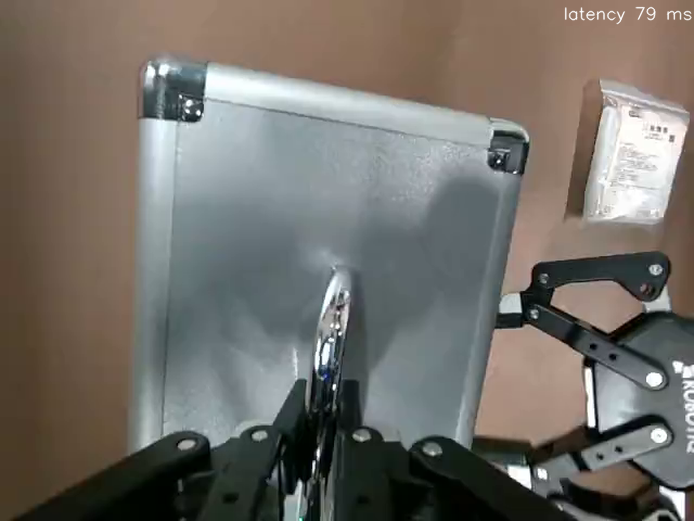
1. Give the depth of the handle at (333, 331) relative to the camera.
It's 5.5 inches away.
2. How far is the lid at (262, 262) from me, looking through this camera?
I'd estimate 6.3 inches.
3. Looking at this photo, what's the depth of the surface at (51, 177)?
That's 10.7 inches.
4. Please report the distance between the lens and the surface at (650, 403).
Roughly 7.7 inches.
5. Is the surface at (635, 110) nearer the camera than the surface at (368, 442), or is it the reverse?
The surface at (368, 442) is nearer the lens.
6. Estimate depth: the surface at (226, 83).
Roughly 5.7 inches from the viewpoint.
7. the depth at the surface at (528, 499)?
3.4 inches.
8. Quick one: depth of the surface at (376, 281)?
Maybe 6.6 inches.
